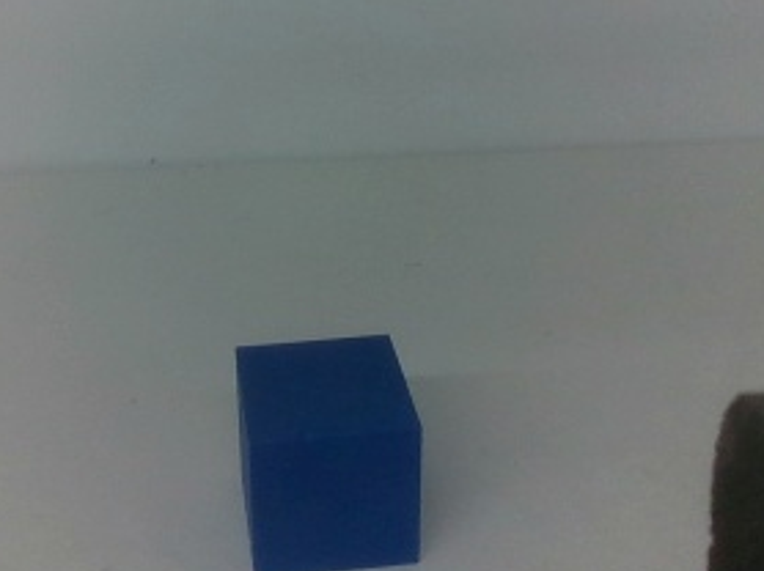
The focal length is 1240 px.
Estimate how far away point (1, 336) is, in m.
0.500
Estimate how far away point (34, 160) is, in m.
0.637
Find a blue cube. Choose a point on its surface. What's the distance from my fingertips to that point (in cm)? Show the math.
Where the fingertips would meet: at (346, 486), depth ≈ 11.9 cm
Blue cube: at (328, 410), depth ≈ 36.0 cm
Forward = object depth - fingertip depth = 36.0 - 11.9 = 24.1 cm
Right of the fingertips ≈ 0.2 cm
Down from the fingertips ≈ 3.6 cm
Distance = √(forward² + right² + down²) = √(24.1² + 0.2² + 3.6²) = 24.4 cm
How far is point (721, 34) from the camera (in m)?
0.623
